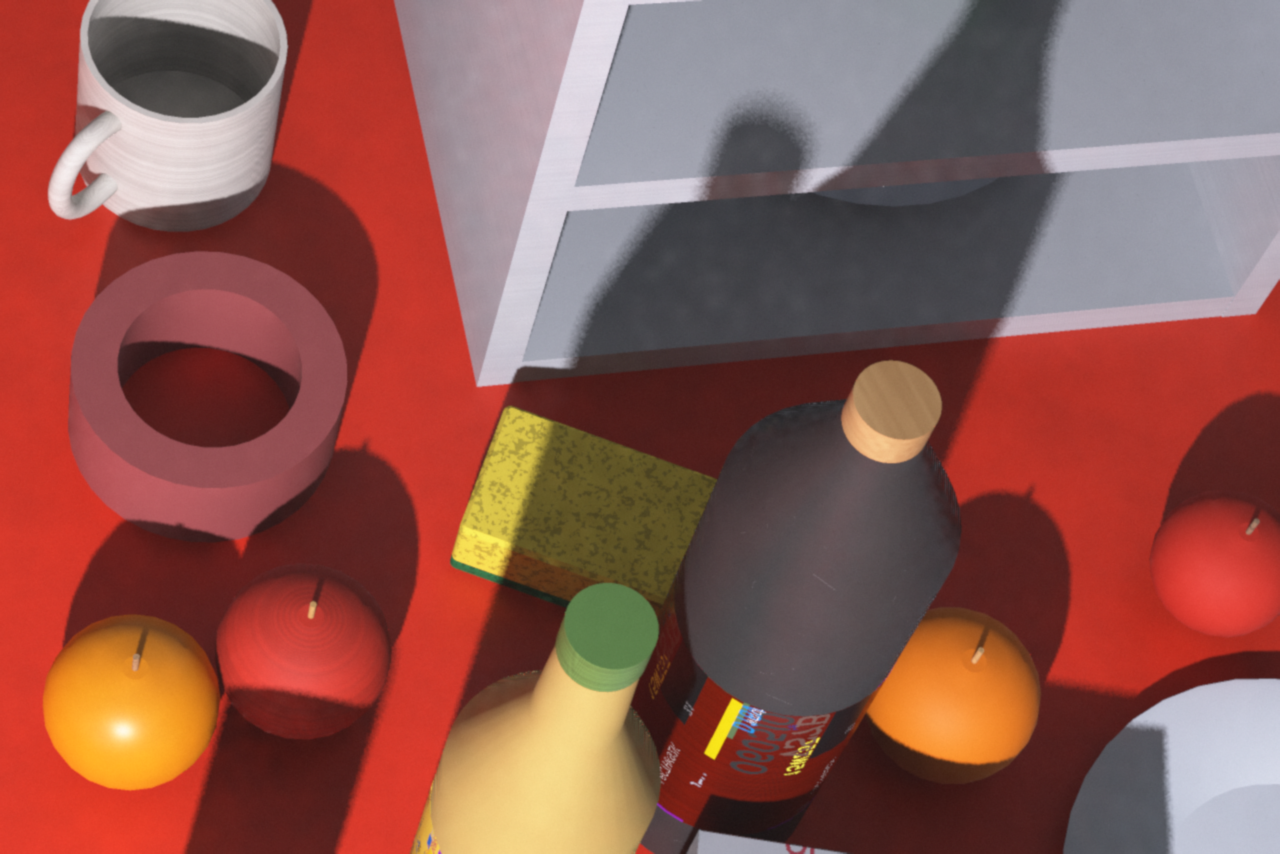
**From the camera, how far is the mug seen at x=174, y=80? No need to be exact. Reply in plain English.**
About 1.4 m.

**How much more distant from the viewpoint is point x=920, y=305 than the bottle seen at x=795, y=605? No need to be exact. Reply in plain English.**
Close to 0.3 m.

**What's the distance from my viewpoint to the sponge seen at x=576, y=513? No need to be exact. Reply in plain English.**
The sponge seen at x=576, y=513 sits about 1.3 m away.

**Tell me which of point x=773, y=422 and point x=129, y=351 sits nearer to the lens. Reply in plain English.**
Point x=773, y=422 is nearer the lens.

